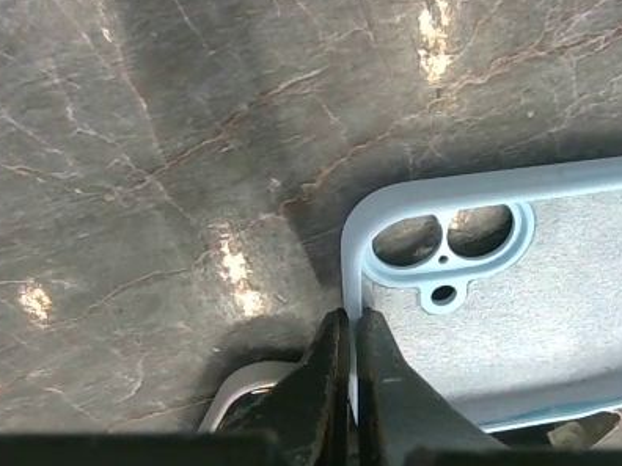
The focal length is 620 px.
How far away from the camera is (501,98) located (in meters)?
0.123

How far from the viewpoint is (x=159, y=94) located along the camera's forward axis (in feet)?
0.371

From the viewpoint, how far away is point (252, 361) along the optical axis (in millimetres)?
168

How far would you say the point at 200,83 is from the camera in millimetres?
113

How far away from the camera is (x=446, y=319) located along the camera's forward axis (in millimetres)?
154

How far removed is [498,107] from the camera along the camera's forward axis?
12.4cm

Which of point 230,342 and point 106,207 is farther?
point 230,342

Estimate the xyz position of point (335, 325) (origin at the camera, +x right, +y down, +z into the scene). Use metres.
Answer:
(0.005, 0.020, 0.131)

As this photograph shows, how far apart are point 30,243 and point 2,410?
6.1 cm

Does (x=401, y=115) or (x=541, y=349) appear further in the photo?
(x=541, y=349)

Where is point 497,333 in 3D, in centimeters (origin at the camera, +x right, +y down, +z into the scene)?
(4.9, 2.7, 16.0)

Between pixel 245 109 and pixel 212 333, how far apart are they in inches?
2.55

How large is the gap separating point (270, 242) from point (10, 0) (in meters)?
0.067

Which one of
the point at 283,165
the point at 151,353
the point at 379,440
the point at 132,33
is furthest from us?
the point at 151,353

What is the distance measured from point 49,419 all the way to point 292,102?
0.115 meters

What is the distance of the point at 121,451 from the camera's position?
0.115 feet

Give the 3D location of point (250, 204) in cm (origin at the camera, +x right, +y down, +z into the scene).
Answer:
(-1.3, -0.6, 13.2)

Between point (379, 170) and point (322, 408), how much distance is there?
6.0 cm

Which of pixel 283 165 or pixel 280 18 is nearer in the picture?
pixel 280 18

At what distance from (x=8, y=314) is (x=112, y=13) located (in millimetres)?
77

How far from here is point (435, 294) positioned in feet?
0.491

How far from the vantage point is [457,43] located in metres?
0.114

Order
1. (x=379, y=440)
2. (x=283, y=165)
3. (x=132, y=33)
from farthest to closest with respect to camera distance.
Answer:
1. (x=283, y=165)
2. (x=132, y=33)
3. (x=379, y=440)
